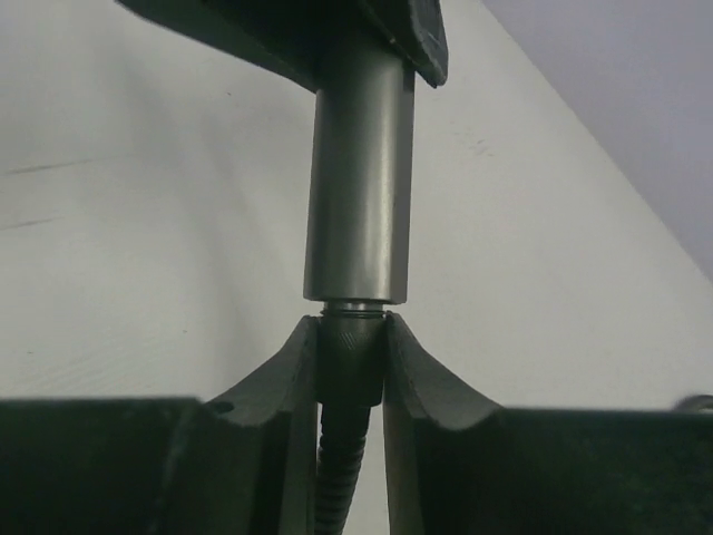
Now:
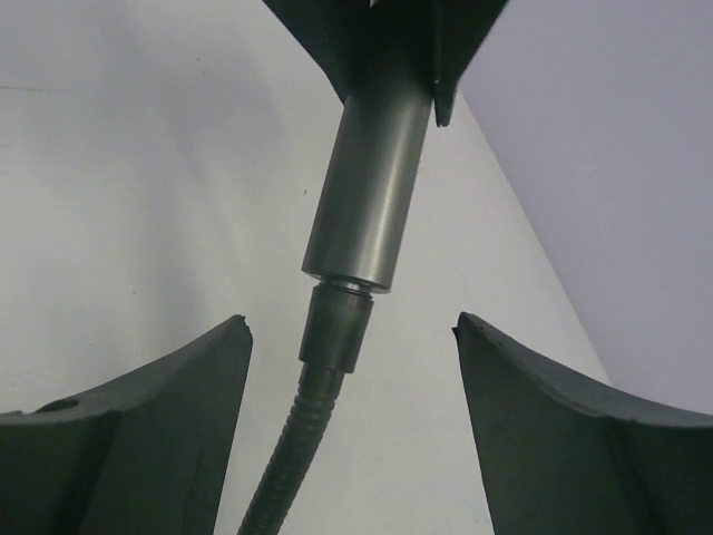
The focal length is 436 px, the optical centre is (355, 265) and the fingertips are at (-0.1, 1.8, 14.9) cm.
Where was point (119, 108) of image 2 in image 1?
[159, 160]
